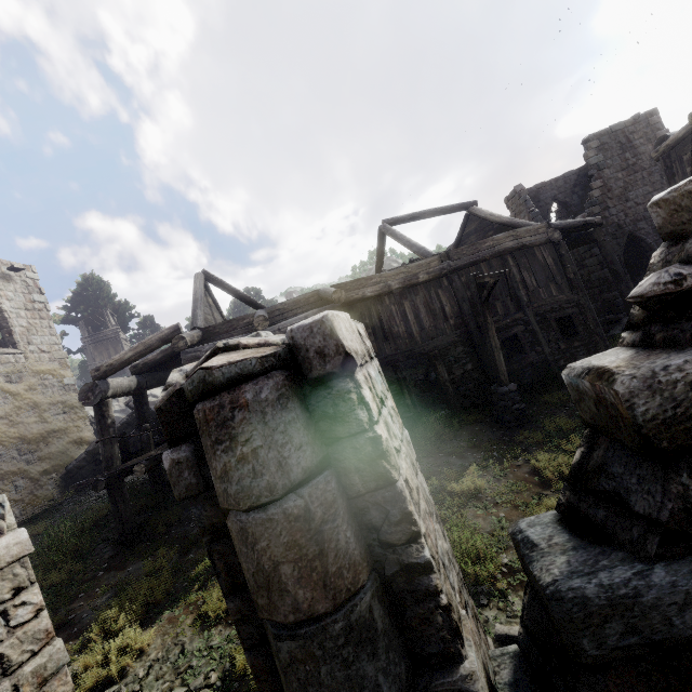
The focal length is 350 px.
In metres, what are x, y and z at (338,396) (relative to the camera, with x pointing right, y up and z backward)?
(-0.04, -0.28, -1.96)

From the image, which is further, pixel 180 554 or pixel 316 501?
pixel 180 554

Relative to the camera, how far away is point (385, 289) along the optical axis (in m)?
12.4

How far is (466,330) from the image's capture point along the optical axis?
12711 millimetres

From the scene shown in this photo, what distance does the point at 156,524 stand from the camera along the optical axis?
9289mm

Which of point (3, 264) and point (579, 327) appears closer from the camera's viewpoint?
point (579, 327)

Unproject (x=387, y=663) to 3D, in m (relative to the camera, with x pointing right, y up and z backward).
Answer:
(0.21, -1.63, -1.77)

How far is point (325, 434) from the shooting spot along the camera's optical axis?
1.98m

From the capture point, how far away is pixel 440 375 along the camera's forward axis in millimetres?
12516

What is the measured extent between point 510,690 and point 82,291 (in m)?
50.6

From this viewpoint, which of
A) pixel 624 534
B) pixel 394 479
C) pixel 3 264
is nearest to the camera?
pixel 394 479

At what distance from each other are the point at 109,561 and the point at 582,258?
24.3m

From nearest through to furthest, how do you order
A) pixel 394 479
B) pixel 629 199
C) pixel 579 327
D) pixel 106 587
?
1. pixel 394 479
2. pixel 106 587
3. pixel 579 327
4. pixel 629 199

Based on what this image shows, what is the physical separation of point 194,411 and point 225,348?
0.40 m

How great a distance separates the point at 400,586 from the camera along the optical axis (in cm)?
193

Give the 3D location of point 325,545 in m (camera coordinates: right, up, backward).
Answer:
(-0.10, -1.01, -1.75)

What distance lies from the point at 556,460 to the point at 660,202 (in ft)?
24.0

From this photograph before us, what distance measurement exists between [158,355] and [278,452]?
11356mm

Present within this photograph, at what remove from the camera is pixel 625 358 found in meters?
2.25

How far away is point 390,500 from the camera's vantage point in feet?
6.30

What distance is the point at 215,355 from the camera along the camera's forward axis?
82.0 inches

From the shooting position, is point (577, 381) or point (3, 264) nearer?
point (577, 381)

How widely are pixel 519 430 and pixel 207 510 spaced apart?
10.2 metres
